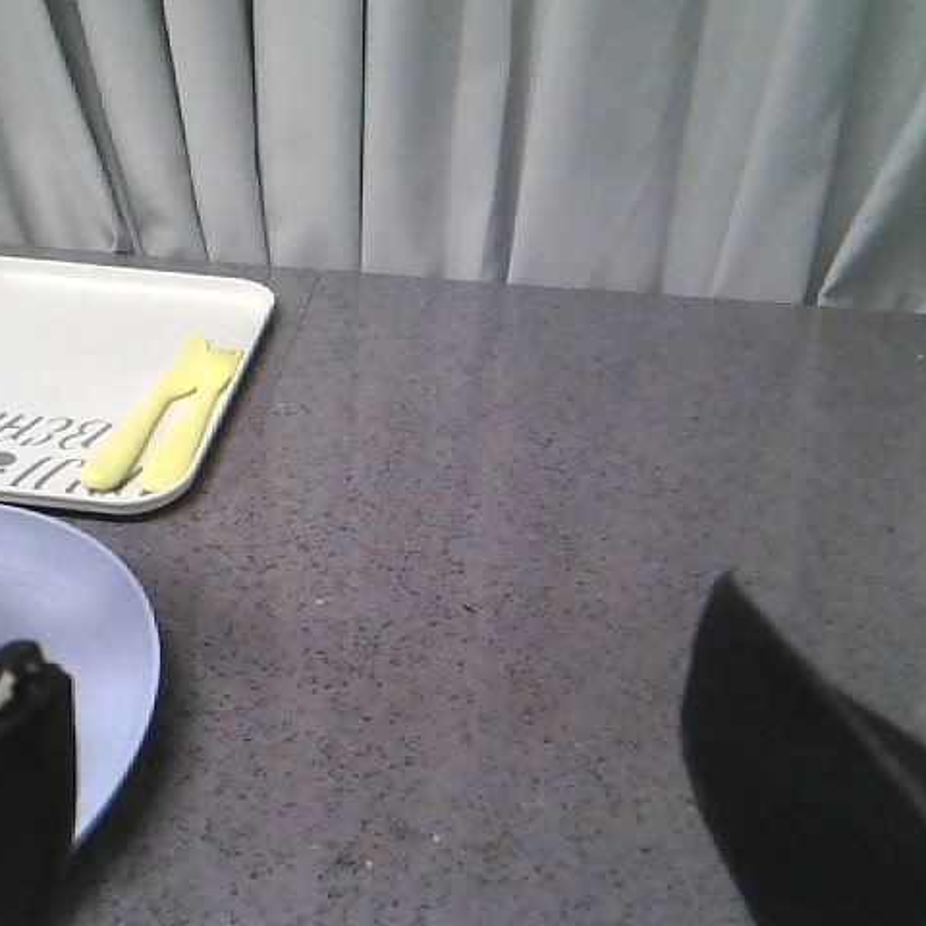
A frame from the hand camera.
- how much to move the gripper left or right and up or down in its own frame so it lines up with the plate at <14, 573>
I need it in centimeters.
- The alignment correction needed for the plate at <14, 573> in the gripper frame is 15.3 cm left and 13.1 cm down.
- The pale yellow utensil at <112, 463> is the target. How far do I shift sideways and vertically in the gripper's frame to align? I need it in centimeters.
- It's 13.1 cm left and 11.5 cm down in the gripper's frame.
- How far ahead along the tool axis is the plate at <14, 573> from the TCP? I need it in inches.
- 10.7 in forward.
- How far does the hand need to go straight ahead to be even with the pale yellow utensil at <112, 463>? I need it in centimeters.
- About 36.3 cm.
